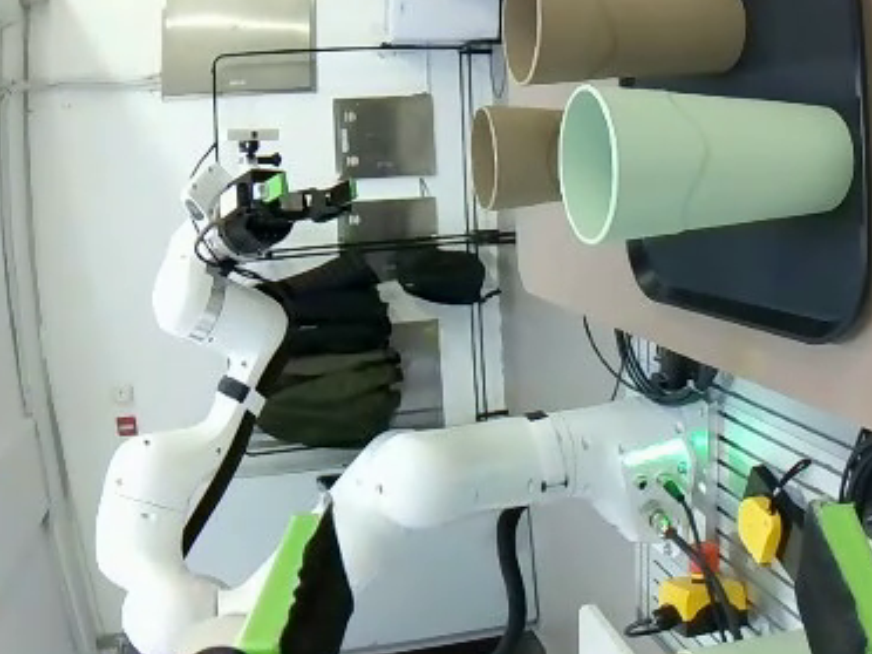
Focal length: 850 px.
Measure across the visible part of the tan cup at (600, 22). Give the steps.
True span ≈ 17.1 cm
Edge pixels: (502, 22), (744, 22)
Span in the image = 744 - 502 = 242 px
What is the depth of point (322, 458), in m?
4.161
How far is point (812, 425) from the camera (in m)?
0.785
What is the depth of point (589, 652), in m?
1.275
